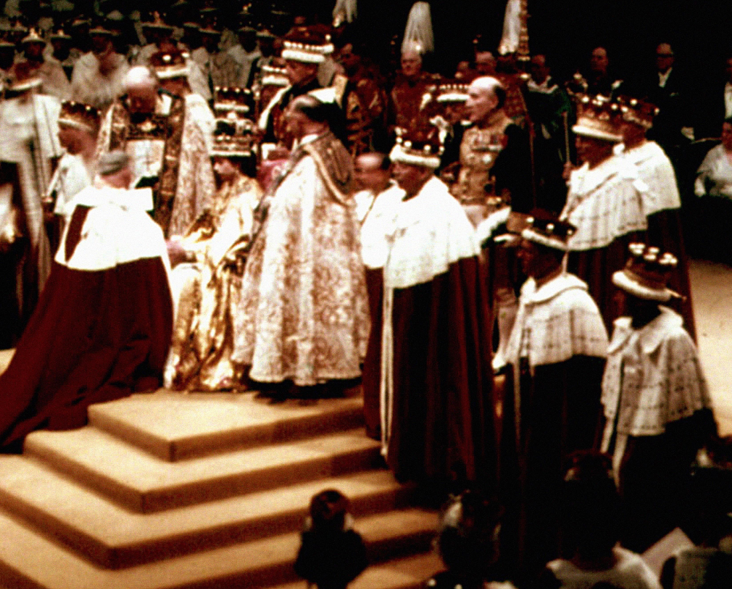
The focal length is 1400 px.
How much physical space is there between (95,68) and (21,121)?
2.99 metres

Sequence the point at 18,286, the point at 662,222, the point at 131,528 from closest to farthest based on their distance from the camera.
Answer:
the point at 131,528 → the point at 662,222 → the point at 18,286

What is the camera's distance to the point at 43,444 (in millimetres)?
8124

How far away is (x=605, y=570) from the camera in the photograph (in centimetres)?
465

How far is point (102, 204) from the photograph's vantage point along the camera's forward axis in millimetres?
8646

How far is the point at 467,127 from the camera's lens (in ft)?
31.4

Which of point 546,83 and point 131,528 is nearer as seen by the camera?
point 131,528

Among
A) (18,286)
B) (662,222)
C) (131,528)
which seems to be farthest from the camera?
(18,286)

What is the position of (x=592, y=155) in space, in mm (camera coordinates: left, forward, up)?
(-1379, 8573, 847)

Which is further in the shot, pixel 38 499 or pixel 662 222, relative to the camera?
pixel 662 222

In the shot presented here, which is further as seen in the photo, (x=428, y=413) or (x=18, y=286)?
(x=18, y=286)

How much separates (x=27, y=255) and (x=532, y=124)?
4.04 m

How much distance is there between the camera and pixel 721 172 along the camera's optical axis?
13.0 m

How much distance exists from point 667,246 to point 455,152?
1601mm

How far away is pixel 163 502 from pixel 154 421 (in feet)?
2.58

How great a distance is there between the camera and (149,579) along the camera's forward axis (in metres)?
6.84

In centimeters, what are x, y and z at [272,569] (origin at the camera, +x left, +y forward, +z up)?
(47, 707, -139)

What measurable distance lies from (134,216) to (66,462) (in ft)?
5.49

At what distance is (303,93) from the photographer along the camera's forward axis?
891 cm

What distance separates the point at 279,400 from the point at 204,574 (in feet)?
5.31

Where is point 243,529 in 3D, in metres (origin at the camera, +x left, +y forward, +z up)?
(0.64, 7.25, -1.21)

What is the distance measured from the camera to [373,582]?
7.14 metres

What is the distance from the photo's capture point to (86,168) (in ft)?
32.4
